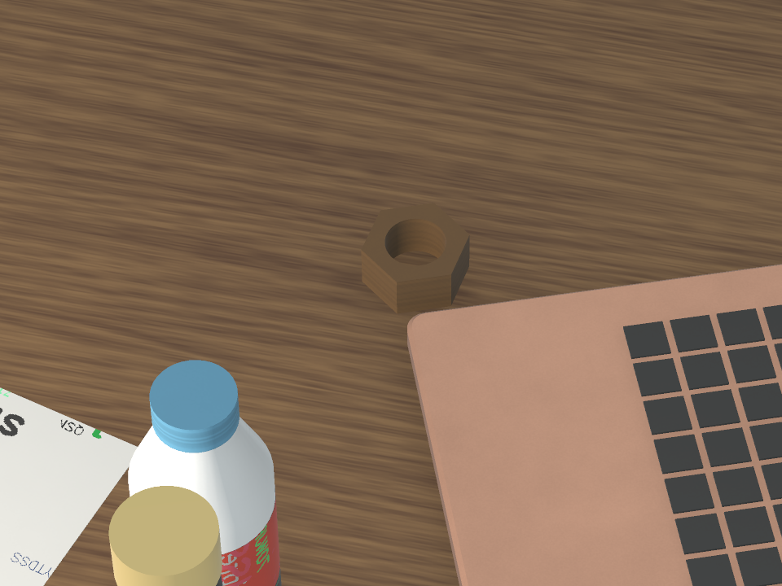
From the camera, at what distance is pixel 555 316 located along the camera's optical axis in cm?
130.6

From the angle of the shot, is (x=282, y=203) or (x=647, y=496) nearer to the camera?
(x=647, y=496)

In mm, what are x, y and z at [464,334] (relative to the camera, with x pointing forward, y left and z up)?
(1300, -29, -16)

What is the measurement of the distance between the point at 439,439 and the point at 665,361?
0.318 ft

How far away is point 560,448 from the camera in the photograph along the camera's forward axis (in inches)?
49.76

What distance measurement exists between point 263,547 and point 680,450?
7.52 inches

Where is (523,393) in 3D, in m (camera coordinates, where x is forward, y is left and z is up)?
(1.281, -0.052, -0.039)

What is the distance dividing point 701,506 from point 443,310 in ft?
0.453

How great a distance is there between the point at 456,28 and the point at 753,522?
29.4 cm

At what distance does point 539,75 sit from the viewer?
1.405 meters

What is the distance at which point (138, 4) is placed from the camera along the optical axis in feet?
4.707

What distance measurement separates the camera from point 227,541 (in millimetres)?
1137

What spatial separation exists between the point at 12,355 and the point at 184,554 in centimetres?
44.1

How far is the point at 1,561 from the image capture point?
1.248 m

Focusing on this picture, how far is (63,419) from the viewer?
4.233 feet

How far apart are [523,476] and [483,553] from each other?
3.9 cm

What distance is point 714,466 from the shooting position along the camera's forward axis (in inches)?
49.52

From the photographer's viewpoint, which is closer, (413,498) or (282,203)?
(413,498)

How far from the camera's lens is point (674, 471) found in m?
1.256

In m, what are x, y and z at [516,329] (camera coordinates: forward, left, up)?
(1.302, -0.050, -0.014)
